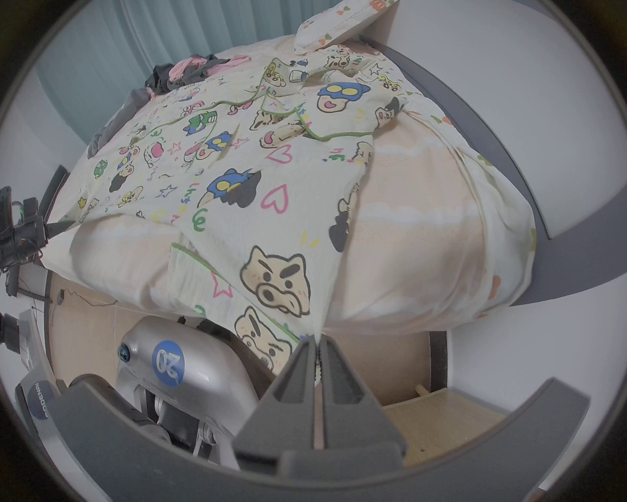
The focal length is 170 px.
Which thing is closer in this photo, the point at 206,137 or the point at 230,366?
the point at 206,137

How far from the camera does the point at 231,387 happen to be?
24.9cm

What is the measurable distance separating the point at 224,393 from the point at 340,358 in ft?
1.089

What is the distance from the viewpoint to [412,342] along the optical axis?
470 mm

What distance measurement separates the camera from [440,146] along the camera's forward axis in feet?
0.413

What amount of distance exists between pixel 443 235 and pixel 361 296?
8.3 cm

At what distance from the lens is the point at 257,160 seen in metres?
0.132

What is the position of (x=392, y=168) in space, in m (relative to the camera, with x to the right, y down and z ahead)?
(0.069, -0.072, 0.132)

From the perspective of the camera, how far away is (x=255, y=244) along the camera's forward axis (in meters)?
0.105

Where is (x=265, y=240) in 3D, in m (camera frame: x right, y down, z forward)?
(-0.030, -0.007, 0.105)

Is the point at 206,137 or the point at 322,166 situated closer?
the point at 322,166

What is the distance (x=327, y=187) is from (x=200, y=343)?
36.9cm

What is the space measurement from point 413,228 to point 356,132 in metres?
0.100

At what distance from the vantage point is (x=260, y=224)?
108mm

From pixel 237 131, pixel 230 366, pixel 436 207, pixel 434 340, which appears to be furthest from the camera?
pixel 434 340

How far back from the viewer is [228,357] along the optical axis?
0.280 meters

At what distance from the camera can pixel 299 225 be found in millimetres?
103

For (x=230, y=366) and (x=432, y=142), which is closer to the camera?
(x=432, y=142)

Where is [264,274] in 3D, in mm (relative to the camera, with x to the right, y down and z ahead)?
(-30, 14, 102)

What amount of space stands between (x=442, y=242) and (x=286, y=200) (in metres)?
0.123

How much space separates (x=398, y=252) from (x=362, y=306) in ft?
0.159

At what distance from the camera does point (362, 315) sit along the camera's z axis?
117 millimetres

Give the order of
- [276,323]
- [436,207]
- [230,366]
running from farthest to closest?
[230,366], [436,207], [276,323]
